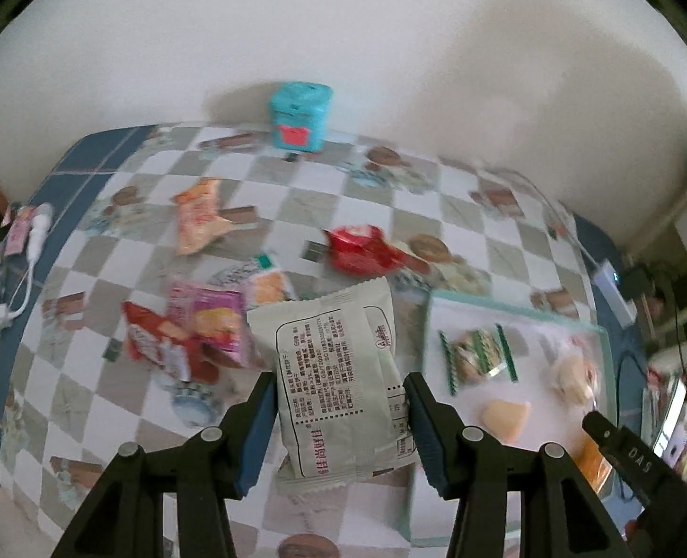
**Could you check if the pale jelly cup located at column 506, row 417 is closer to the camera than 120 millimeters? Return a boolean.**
False

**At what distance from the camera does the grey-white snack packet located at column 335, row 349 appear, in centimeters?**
I'd estimate 11 centimeters.

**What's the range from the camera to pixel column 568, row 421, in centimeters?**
Its depth is about 24 centimeters.

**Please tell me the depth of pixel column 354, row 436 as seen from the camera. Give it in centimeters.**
The camera is 9 centimeters from pixel column 354, row 436.

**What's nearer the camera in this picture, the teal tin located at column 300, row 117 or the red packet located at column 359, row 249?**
I'd say the red packet.

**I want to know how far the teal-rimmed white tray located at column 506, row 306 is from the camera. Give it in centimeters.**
28 centimeters.

